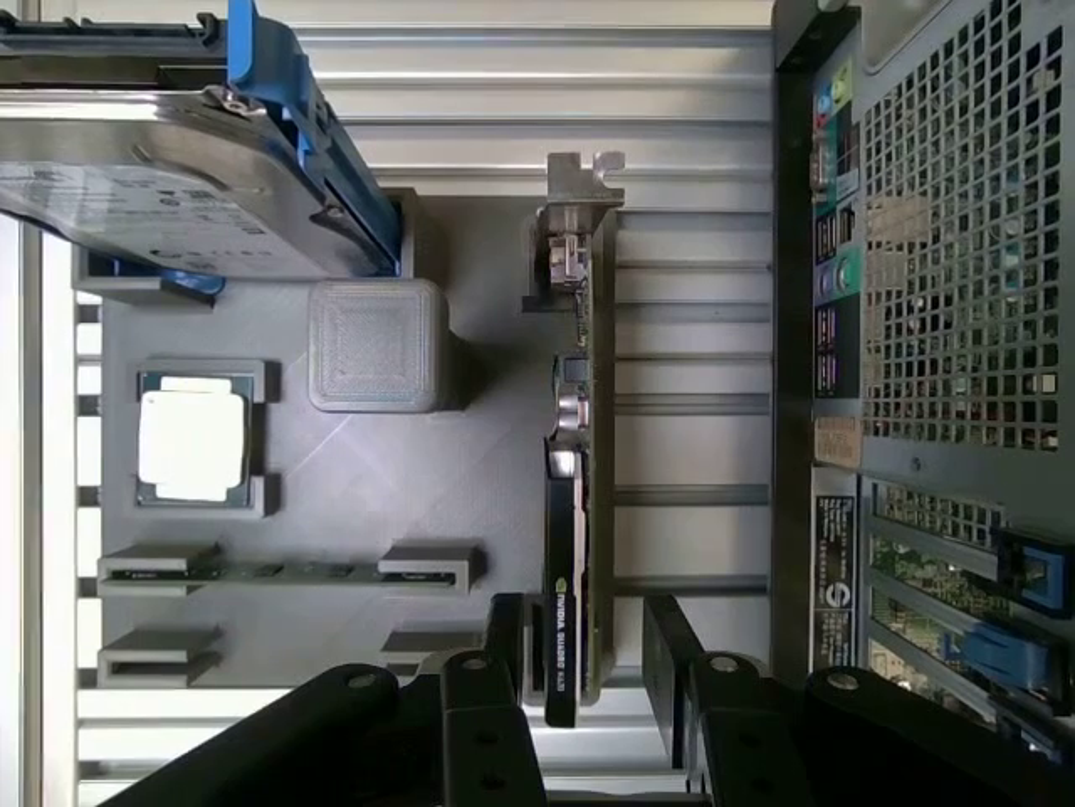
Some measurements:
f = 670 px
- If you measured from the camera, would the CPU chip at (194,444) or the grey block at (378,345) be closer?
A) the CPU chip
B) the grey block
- B)
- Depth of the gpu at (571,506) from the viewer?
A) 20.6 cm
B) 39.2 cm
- A)
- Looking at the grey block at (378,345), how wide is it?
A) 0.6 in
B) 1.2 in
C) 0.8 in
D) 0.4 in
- B)
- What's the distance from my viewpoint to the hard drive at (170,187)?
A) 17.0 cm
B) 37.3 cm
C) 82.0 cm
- A)
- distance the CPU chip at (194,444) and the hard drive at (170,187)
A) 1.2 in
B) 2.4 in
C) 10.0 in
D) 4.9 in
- D)
